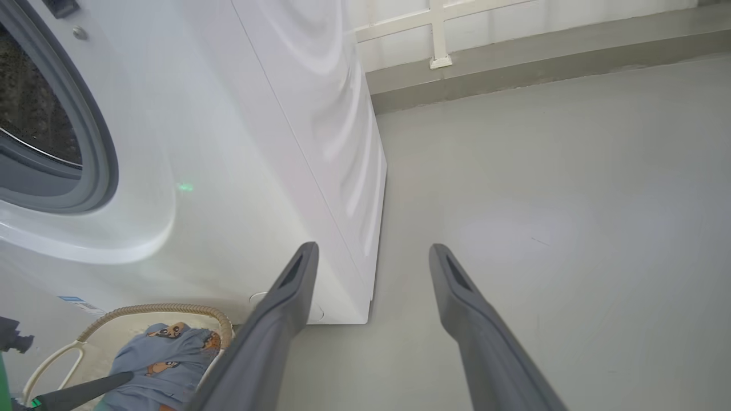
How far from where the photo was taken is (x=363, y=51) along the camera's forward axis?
0.879 meters

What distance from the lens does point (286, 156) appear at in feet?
0.733

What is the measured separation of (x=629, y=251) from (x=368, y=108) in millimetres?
465

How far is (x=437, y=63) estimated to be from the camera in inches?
32.33

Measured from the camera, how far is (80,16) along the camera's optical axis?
161 millimetres

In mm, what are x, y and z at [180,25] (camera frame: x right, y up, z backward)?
(-97, 97, -141)

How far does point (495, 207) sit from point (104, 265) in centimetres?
59.7

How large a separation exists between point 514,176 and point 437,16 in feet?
1.697

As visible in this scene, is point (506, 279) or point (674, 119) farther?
point (674, 119)

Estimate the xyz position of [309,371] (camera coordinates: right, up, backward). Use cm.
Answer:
(-7.5, -22.4, -38.6)

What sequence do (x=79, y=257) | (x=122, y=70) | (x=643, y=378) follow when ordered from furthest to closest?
1. (x=79, y=257)
2. (x=643, y=378)
3. (x=122, y=70)

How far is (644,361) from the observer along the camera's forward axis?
11.38 inches

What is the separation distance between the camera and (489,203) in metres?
0.506

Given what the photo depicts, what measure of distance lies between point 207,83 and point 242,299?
0.997 ft

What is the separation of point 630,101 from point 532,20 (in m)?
0.403

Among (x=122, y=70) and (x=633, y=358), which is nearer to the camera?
(x=122, y=70)

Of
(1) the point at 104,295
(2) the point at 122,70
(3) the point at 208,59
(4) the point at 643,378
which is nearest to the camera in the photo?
(3) the point at 208,59

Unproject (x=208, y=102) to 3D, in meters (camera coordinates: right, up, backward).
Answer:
(-0.096, 0.066, -0.170)

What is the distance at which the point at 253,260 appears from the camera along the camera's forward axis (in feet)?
0.964

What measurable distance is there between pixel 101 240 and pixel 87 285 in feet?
0.435

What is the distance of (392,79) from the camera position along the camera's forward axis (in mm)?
850

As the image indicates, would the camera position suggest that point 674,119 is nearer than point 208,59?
No

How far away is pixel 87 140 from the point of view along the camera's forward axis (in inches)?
9.03
